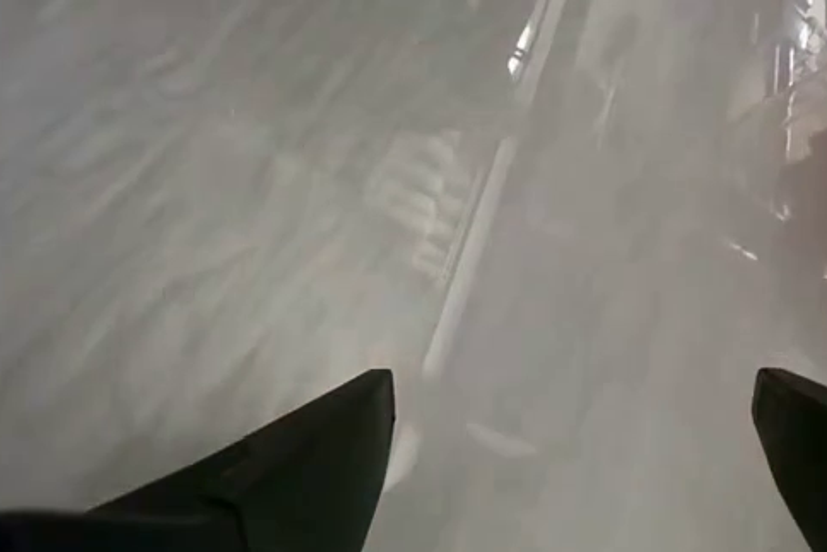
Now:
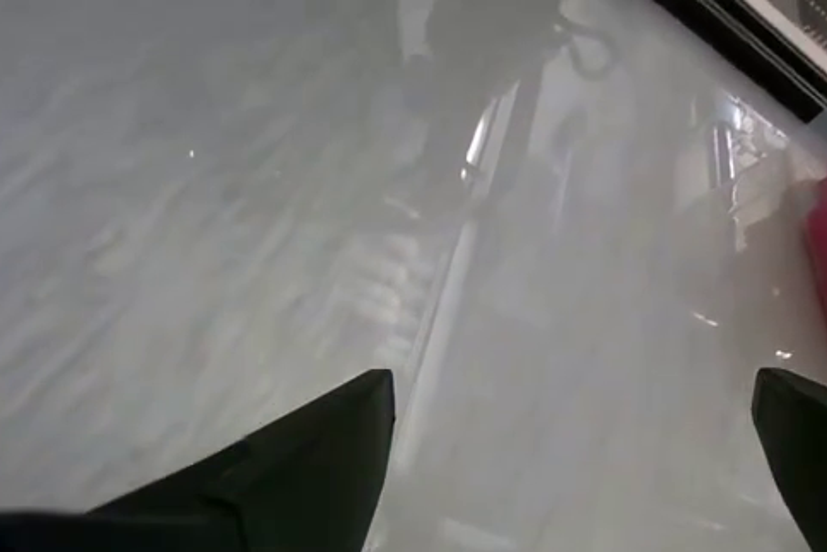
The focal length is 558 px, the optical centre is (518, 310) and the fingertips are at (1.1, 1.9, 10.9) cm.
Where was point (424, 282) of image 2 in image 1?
[460, 194]
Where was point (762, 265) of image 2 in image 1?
[825, 175]
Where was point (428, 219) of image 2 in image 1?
[465, 134]
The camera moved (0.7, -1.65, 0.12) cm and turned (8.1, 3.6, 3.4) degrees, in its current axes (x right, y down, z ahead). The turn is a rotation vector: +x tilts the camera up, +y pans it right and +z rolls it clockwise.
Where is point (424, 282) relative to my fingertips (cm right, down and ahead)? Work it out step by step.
In image 1: (460, 194)
Lens distortion: small
With the camera's turn undone = (460, 194) rotated by (-8.1, -3.6, -3.4) degrees = (421, 278)
Disparity in y = 278 - 282 = -4 px, too small to triangulate
Depth by eye: about 18.9 cm
Right of the camera = (x - centre x) * depth / focal length = (424 - 518) * 18.9 / 558 = -3.2 cm
Down from the camera = (y - centre y) * depth / focal length = (282 - 310) * 18.9 / 558 = -0.9 cm
From the fingertips = (right, down, depth) - fingertips = (-3.2, -0.9, 18.9) - (1.1, 1.9, 10.9) = (-4.3, -2.8, 8.0) cm
Would closing now pinch that exact spot? no
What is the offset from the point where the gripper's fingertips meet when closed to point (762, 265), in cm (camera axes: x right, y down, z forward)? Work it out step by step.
In image 1: (825, 175)
Lens distortion: small, but the point shifts too little to triangulate reliably
Depth by eye: about 31.3 cm
Right of the camera = (x - centre x) * depth / focal length = (762 - 518) * 31.3 / 558 = 13.7 cm
Down from the camera = (y - centre y) * depth / focal length = (265 - 310) * 31.3 / 558 = -2.5 cm
From the fingertips = (right, down, depth) - fingertips = (13.7, -2.5, 31.3) - (1.1, 1.9, 10.9) = (12.6, -4.4, 20.4) cm
Would closing now pinch that exact spot? no
